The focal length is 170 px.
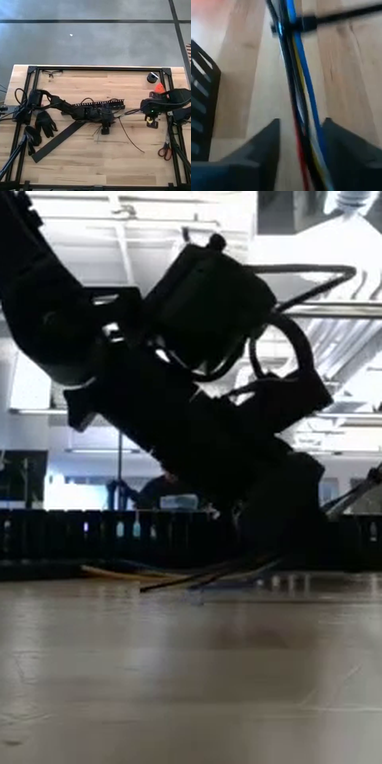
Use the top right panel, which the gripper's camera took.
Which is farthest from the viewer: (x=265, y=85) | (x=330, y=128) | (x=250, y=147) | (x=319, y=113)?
(x=265, y=85)

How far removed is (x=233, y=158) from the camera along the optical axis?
0.057m

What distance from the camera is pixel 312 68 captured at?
14.0cm

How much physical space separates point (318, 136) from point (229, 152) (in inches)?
2.34

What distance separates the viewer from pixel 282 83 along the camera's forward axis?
0.137 m

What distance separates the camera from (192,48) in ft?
0.411

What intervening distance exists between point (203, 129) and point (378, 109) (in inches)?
4.61

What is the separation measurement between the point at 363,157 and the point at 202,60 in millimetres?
129

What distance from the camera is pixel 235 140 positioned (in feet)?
0.385

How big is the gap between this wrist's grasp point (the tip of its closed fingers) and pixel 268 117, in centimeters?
2.5

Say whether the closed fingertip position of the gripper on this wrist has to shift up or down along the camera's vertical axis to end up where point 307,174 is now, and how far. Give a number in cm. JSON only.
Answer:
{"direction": "down", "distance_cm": 2.5}

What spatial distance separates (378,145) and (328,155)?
0.034 metres

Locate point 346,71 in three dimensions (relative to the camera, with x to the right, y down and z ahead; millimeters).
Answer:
(46, -19, 133)

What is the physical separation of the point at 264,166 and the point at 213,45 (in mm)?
158

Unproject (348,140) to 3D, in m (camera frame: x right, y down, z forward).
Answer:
(0.027, 0.020, 0.074)

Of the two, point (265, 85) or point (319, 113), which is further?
point (265, 85)

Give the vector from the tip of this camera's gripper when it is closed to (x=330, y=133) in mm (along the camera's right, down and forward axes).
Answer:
(13, -1, -24)

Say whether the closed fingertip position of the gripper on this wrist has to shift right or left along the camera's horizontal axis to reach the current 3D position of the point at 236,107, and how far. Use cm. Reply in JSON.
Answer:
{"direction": "left", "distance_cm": 4.7}

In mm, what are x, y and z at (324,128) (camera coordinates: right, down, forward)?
(21, 18, 95)

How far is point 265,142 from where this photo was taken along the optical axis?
7.1 centimetres

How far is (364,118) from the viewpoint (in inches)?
4.37

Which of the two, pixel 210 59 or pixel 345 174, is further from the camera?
pixel 210 59

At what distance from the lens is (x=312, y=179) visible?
95 mm

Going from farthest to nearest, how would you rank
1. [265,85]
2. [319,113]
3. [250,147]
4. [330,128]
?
[265,85] > [319,113] > [330,128] > [250,147]

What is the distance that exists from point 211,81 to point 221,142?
5.1 cm

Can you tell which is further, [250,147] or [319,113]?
[319,113]

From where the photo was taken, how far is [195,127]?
0.109 meters
